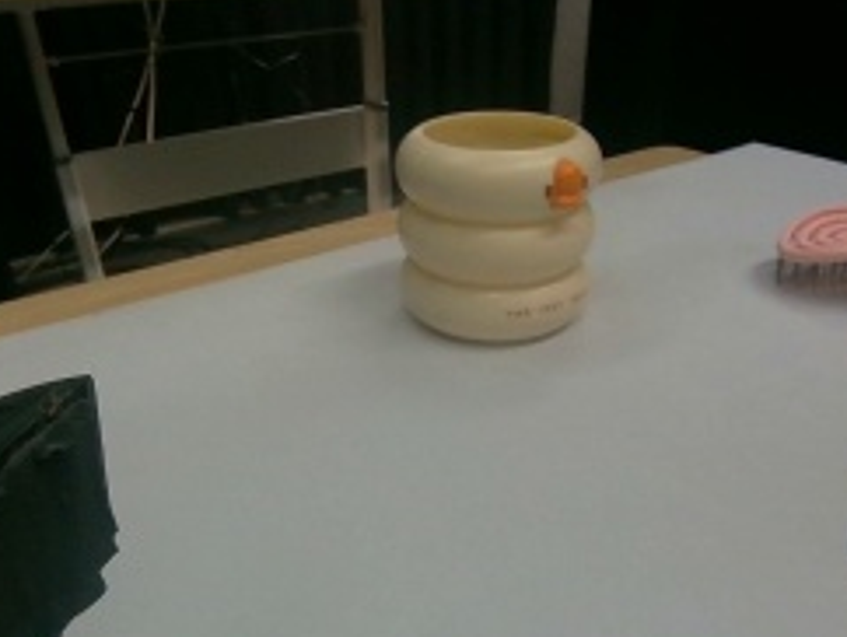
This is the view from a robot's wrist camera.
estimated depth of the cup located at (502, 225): 36 cm
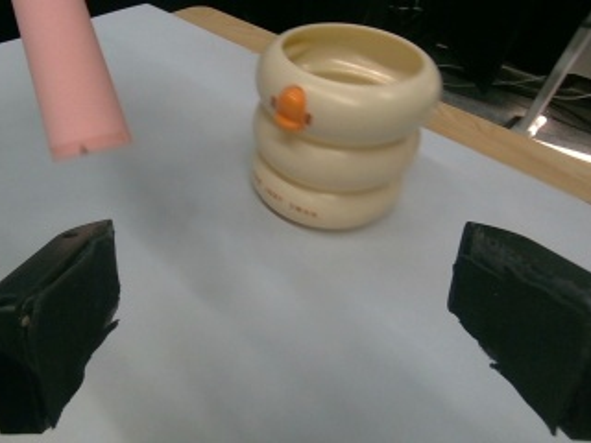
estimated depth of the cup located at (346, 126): 20 cm
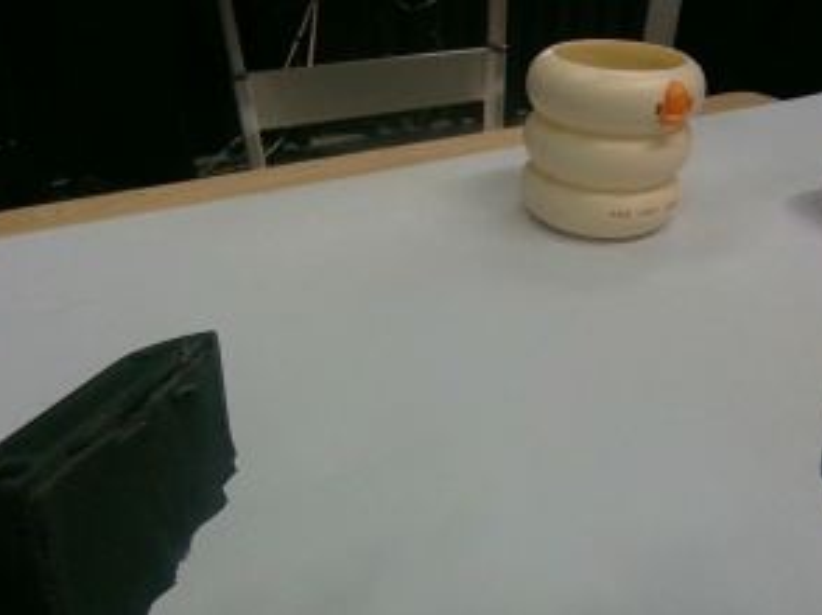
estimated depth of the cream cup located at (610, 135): 34 cm
